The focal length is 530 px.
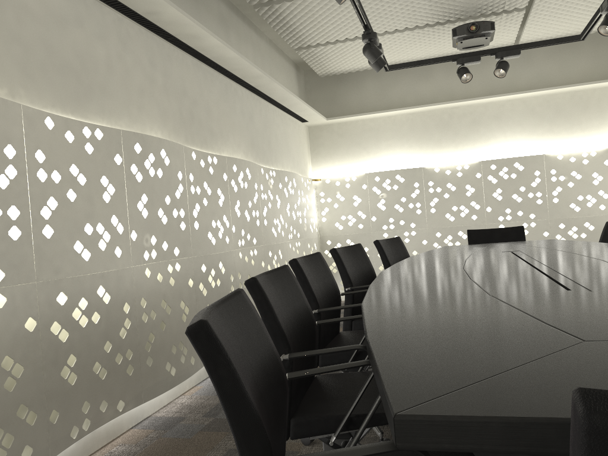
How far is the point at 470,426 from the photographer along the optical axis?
0.59m

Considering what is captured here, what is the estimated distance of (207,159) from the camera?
3.39m

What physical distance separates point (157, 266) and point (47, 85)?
1.02 meters

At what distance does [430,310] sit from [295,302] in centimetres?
56

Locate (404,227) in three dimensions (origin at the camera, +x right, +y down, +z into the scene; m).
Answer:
(1.08, 0.00, 5.68)

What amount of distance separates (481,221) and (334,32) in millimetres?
2444

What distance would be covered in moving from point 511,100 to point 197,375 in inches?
167

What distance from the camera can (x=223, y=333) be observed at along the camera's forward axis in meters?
0.89

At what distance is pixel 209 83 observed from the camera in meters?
3.61

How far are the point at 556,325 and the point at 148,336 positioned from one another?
203cm

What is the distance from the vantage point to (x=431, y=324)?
1102 millimetres

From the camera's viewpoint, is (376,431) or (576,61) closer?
(376,431)

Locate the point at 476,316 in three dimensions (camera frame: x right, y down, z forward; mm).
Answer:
(375, 193, 1146)

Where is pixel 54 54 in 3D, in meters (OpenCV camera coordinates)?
(-1.04, -0.72, 2.18)

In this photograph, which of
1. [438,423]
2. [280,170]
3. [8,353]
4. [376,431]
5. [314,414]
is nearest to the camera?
[438,423]

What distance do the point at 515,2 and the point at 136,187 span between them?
130 inches

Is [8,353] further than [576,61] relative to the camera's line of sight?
No

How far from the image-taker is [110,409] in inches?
90.0

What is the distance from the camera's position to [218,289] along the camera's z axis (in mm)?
3342

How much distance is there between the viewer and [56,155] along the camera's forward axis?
2.08 m

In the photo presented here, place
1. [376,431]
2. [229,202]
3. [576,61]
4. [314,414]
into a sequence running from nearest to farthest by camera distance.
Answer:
[314,414] < [376,431] < [229,202] < [576,61]

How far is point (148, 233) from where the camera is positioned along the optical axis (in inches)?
105

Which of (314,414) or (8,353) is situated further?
(8,353)
